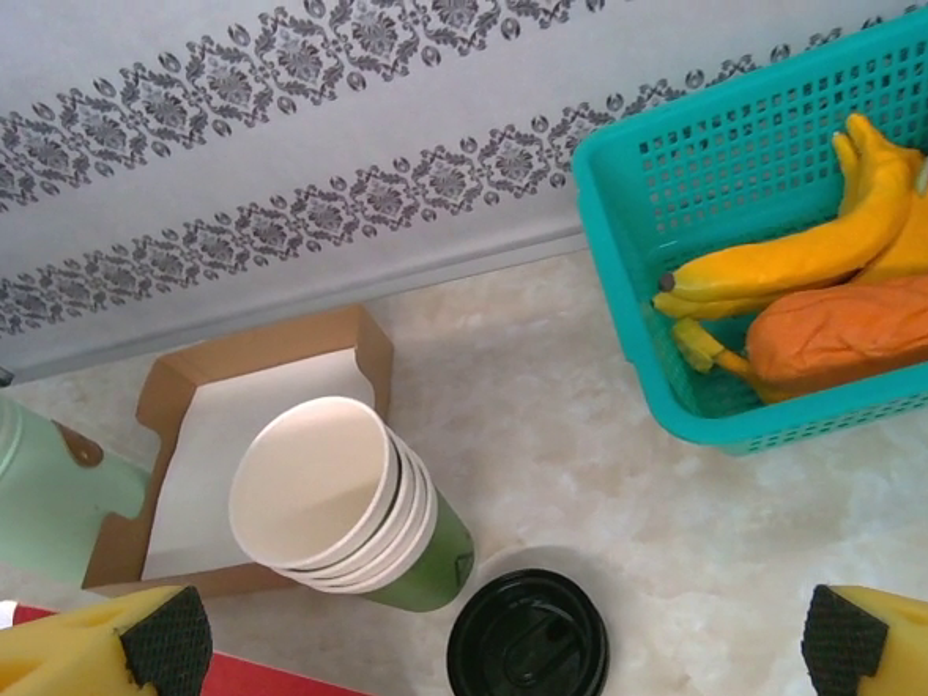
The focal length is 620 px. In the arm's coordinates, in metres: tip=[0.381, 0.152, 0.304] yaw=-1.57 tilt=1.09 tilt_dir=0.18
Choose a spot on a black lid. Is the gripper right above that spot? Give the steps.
Black lid: at (527, 644)
Going straight down, the gripper lands: below the picture
Gap right in the picture: about -0.082 m
Gap up in the picture: about 0.057 m
Picture right, in the arm's axes = (cos(yaw), sin(yaw)) = (cos(-1.57), sin(-1.57)) = (0.001, -1.000)
Picture up, in the arm's axes = (-sin(yaw), cos(yaw)) = (1.000, 0.001)
Move = gap right * picture right + gap up * picture up = -0.082 * (0.001, -1.000) + 0.057 * (1.000, 0.001) = (0.057, 0.082) m
Goal = tip + move = (0.381, 0.152) + (0.057, 0.082) = (0.438, 0.234) m
Distance to move = sqrt(0.057^2 + 0.082^2) = 0.100 m
Lined up (within 0.02 m)? 0.100 >= 0.02, so no
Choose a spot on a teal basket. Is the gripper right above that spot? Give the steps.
Teal basket: at (727, 166)
Going straight down, the gripper lands: below the picture
Gap right in the picture: about 0.096 m
Gap up in the picture: about 0.372 m
Picture right, in the arm's axes = (cos(yaw), sin(yaw)) = (cos(-1.57), sin(-1.57)) = (0.001, -1.000)
Picture up, in the arm's axes = (-sin(yaw), cos(yaw)) = (1.000, 0.001)
Move = gap right * picture right + gap up * picture up = 0.096 * (0.001, -1.000) + 0.372 * (1.000, 0.001) = (0.372, -0.096) m
Goal = tip + move = (0.381, 0.152) + (0.372, -0.096) = (0.753, 0.056) m
Distance to move = sqrt(0.372^2 + (-0.096)^2) = 0.384 m
Lined up (within 0.02 m)? 0.384 >= 0.02, so no
